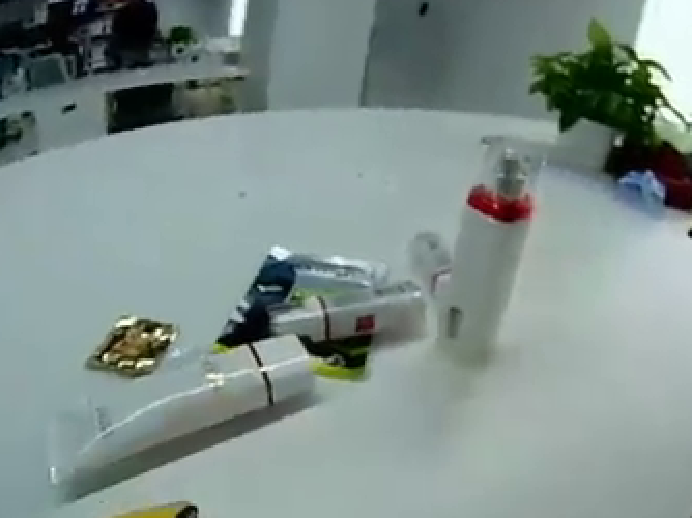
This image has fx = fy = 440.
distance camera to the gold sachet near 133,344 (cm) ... 32
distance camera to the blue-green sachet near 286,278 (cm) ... 40
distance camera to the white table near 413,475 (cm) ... 23
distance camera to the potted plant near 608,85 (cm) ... 86
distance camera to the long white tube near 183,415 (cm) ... 24
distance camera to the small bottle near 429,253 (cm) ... 42
